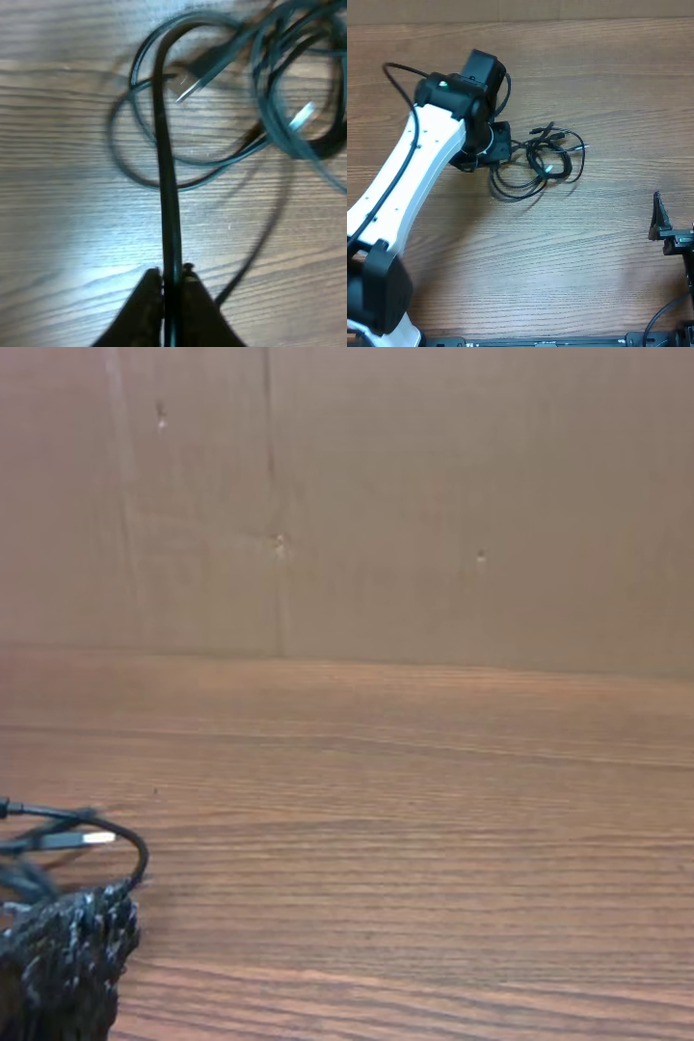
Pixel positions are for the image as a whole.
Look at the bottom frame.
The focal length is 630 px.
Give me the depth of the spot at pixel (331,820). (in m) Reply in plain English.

Seen from the camera, the spot at pixel (331,820) lies at a depth of 0.41 metres.

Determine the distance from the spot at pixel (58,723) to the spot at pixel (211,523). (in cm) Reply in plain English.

The real-world distance between the spot at pixel (58,723) and the spot at pixel (211,523) is approximately 22 centimetres.

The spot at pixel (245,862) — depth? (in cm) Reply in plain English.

The camera is separated from the spot at pixel (245,862) by 38 centimetres.

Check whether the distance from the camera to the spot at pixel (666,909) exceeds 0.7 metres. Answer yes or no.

no

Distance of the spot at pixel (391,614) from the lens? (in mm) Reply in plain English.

Measured from the camera, the spot at pixel (391,614) is 621 millimetres away.

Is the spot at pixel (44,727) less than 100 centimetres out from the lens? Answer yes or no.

yes

